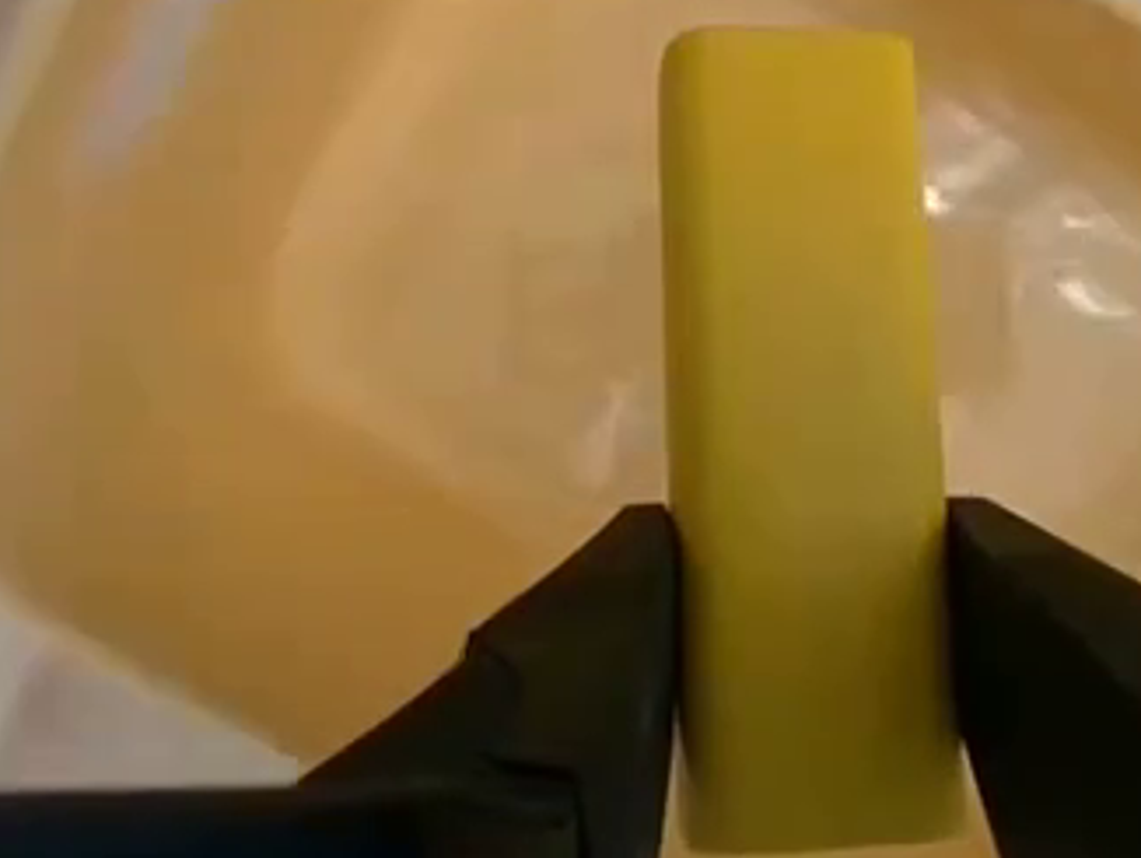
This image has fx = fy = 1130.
**How wide must the gripper open to fit around the yellow block?
A. 1.6 inches B. 0.9 inches**
B

**Please estimate the real-world length of the yellow block, taking its longest visible dimension.
A. 1.4 inches B. 2.7 inches**
B

**Work out how far the yellow block is from the camera's viewpoint.
A. 2.1 inches B. 1.2 inches C. 3.9 inches D. 7.1 inches**
C

